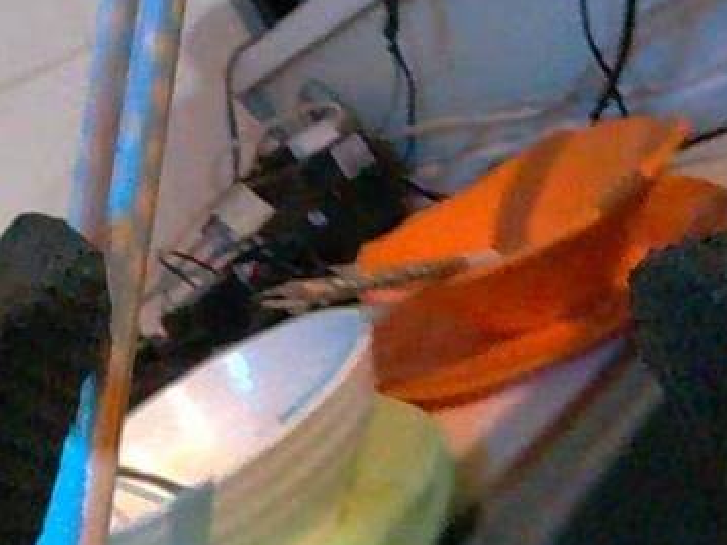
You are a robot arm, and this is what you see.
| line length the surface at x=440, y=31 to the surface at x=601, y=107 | 19.1 cm |
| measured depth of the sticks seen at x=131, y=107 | 12.0 cm |
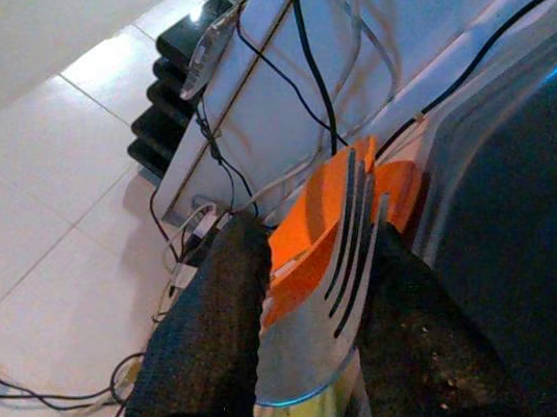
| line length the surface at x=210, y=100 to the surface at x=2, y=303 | 54.3 cm |
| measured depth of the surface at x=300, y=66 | 48.5 cm |
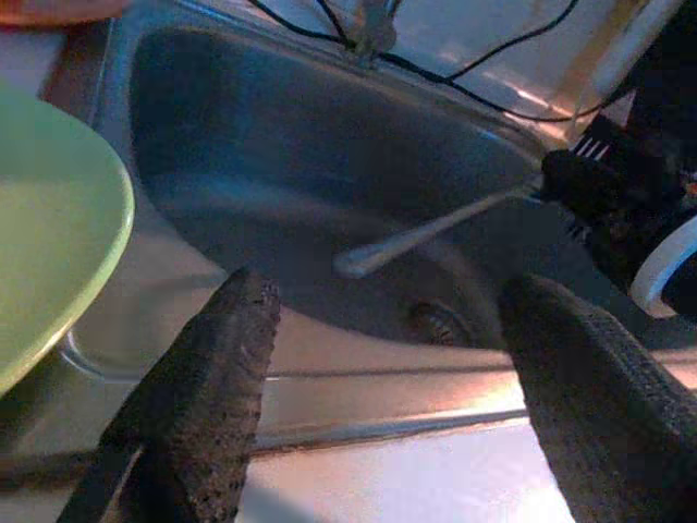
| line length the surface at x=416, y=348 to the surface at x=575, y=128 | 56.5 cm |
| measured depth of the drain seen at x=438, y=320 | 51.2 cm |
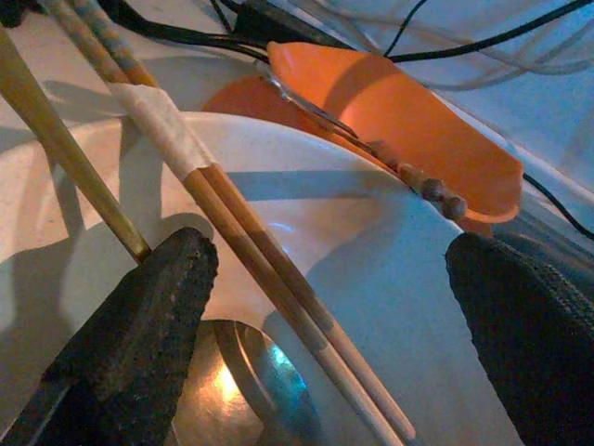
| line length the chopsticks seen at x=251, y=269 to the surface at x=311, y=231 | 5.5 cm |
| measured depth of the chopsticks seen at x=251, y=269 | 9.8 cm |
